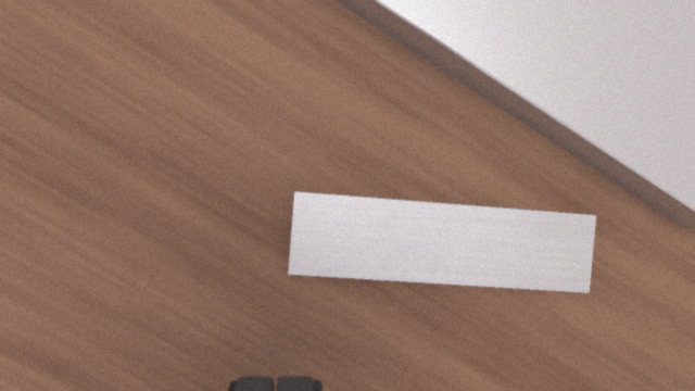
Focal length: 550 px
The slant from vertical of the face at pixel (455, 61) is 0°.
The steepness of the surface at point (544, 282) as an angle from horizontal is 0°.
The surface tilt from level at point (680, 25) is 0°.
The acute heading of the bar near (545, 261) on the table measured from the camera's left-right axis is 5°.
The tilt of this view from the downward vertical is 6°.
